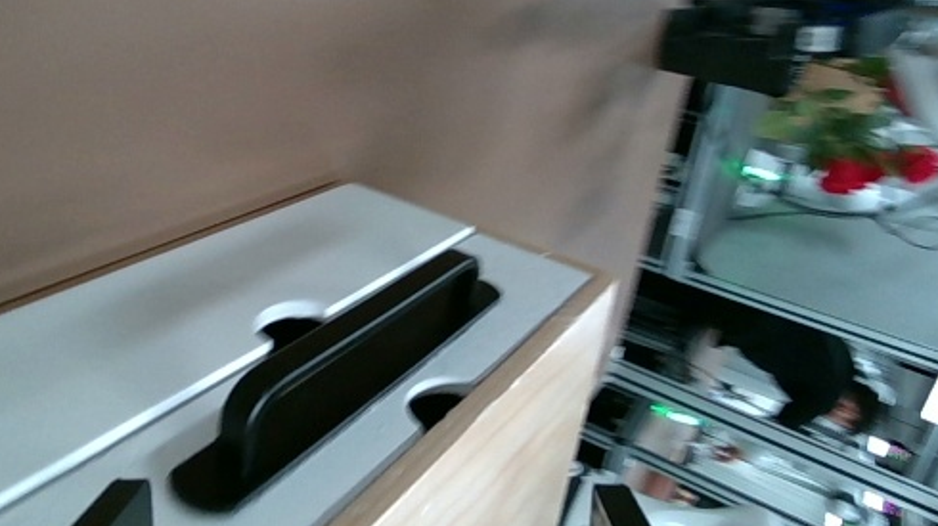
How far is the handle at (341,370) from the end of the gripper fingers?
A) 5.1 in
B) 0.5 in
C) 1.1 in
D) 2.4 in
A)

